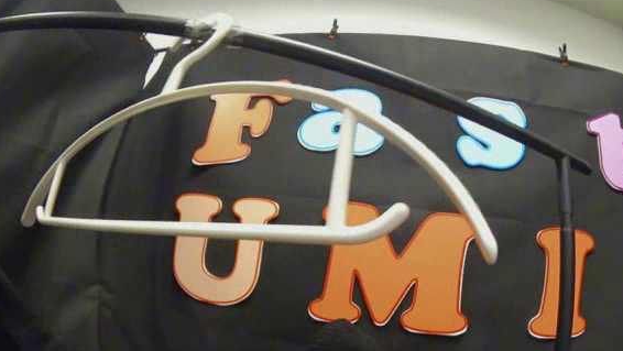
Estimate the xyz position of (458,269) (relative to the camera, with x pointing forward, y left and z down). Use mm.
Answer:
(747, -343, 246)

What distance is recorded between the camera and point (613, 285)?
58.9cm

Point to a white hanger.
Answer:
(265,166)

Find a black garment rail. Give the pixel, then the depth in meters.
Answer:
(378,72), 0.290 meters

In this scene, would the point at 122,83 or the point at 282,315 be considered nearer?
the point at 282,315

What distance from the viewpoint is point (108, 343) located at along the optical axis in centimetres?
83.2

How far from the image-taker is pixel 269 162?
1032mm

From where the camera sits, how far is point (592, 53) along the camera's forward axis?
1234 mm

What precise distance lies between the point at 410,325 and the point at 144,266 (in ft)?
2.656

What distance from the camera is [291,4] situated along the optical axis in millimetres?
1561

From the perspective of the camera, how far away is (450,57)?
1.007 metres

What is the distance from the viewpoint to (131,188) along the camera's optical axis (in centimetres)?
106.9

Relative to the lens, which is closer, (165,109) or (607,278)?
(607,278)

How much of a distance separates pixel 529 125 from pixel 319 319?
2.660 ft

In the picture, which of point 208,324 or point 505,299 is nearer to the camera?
point 505,299

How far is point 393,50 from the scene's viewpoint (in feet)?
3.534

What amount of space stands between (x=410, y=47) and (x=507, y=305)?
36.39 inches

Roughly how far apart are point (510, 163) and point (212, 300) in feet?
2.932

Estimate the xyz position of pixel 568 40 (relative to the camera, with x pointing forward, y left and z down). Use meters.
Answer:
(1.280, -1.189, -0.836)
